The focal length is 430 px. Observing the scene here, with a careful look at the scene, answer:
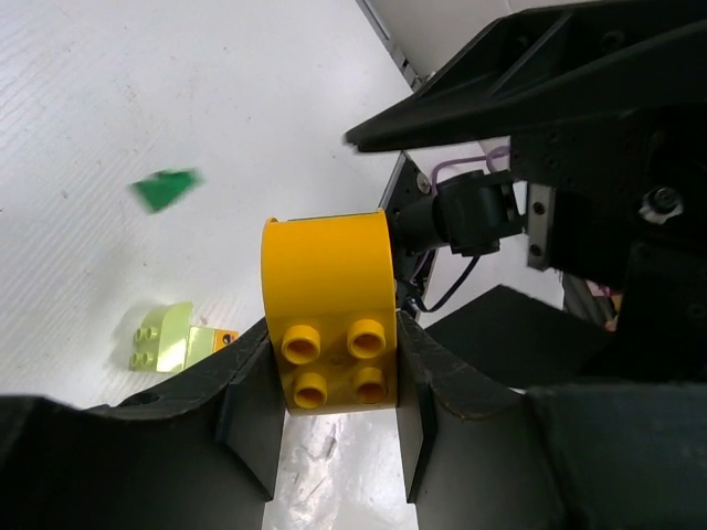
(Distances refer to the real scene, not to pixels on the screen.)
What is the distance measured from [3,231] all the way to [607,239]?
308mm

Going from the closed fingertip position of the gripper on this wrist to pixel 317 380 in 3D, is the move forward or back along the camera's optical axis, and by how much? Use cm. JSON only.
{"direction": "back", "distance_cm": 3.5}

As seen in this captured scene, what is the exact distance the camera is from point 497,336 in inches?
6.62

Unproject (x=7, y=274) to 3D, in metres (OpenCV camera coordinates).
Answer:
(-0.197, 0.002, 0.241)

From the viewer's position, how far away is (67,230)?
0.267 m

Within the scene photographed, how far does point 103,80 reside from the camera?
0.296 metres

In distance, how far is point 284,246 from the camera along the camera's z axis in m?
0.107

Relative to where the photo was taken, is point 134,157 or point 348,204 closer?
point 134,157

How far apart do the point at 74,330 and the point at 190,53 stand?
0.236 metres

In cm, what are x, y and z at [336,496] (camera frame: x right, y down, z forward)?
(-1.9, 21.0, 40.0)

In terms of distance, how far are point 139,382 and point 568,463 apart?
0.308m

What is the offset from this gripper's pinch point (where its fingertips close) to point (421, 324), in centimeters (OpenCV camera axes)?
(8.8, 5.1, 40.1)

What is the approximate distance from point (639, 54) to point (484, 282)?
2.000ft

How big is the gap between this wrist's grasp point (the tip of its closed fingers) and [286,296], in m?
0.046

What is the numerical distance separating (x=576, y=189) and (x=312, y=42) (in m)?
0.404

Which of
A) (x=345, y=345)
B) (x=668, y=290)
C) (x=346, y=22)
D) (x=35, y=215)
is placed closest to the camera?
(x=345, y=345)

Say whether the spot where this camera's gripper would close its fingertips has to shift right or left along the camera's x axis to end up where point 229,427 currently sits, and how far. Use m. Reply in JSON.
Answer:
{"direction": "left", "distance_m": 0.017}

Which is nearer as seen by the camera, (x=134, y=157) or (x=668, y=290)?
(x=668, y=290)

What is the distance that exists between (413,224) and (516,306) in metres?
0.317

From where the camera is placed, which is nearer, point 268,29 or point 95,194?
point 95,194

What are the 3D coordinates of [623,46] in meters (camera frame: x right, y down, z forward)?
(0.077, -0.065, 0.123)

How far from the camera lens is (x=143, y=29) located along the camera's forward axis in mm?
323

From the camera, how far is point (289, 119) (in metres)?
0.427

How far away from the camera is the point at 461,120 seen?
109 mm

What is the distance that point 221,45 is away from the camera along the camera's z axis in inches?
14.80

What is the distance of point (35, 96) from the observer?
264 millimetres

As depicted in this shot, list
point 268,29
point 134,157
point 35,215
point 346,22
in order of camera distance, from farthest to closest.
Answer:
1. point 346,22
2. point 268,29
3. point 134,157
4. point 35,215
